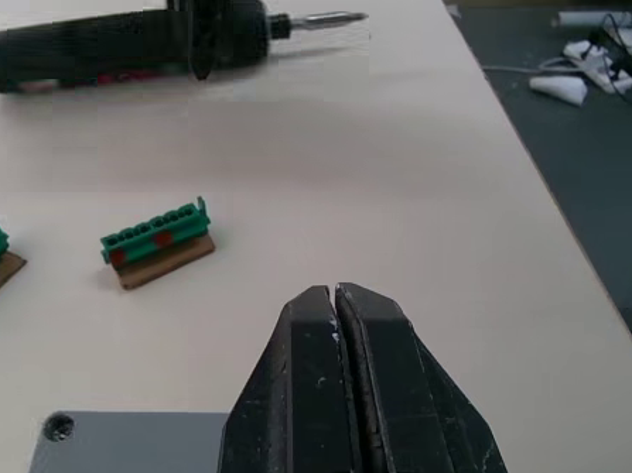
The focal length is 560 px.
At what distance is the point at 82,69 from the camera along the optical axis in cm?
29.1

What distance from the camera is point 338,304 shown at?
84 mm

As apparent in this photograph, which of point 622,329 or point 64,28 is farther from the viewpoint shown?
point 64,28

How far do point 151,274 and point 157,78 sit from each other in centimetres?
14.3

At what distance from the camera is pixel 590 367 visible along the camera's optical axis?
0.647ft

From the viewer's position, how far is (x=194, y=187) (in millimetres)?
255

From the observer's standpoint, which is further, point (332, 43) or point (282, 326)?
point (332, 43)

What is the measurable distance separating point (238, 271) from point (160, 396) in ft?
0.197

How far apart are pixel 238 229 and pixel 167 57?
0.117 m

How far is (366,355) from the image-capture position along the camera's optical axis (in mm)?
70

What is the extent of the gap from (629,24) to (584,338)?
1.554 m

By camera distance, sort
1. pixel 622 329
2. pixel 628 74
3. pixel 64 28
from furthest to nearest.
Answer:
pixel 628 74, pixel 64 28, pixel 622 329

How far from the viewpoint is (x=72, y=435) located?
0.125 metres

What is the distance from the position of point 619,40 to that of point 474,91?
131.7 centimetres

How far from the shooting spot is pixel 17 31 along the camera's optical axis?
0.945 ft

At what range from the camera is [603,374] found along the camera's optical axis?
0.195m

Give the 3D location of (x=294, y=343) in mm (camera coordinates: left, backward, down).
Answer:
(3, -71, 14)

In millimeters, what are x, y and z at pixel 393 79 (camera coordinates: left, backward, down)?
(-43, -317, -88)

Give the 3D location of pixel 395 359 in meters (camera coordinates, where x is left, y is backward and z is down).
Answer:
(-0.010, -0.069, 0.015)

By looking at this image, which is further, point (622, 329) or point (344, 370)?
point (622, 329)

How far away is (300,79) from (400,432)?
0.276 metres

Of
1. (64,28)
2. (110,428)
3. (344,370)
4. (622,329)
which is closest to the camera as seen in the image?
(344,370)

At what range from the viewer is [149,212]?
24.5 cm
